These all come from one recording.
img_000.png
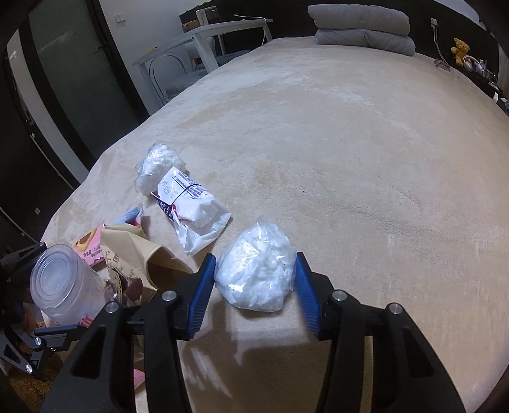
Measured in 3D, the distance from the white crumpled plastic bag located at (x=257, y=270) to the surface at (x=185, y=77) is 149.0cm.
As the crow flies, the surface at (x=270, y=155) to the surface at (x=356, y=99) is 19.7cm.
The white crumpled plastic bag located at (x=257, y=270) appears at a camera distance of 10.0cm.
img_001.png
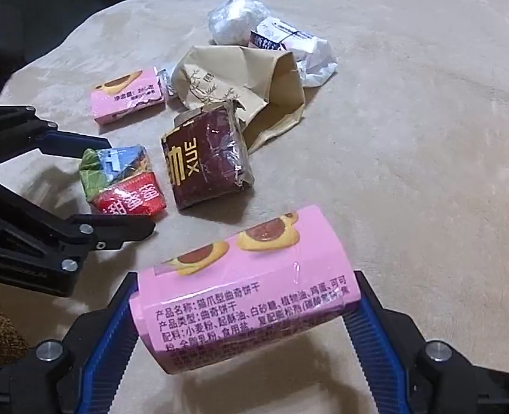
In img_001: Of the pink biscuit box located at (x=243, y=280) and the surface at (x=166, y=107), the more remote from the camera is the surface at (x=166, y=107).
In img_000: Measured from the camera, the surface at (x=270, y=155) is 20.5cm away.
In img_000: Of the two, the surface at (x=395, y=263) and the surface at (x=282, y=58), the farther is the surface at (x=282, y=58).
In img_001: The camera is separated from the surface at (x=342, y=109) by 25.6cm.
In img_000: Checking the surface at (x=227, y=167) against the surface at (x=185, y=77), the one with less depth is the surface at (x=227, y=167).
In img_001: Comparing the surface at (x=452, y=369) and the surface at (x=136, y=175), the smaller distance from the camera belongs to the surface at (x=452, y=369).
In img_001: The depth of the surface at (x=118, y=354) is 8.6cm.
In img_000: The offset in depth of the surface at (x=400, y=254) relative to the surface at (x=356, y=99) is -14.4cm.
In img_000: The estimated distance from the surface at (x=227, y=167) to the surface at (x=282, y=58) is 63.0cm.
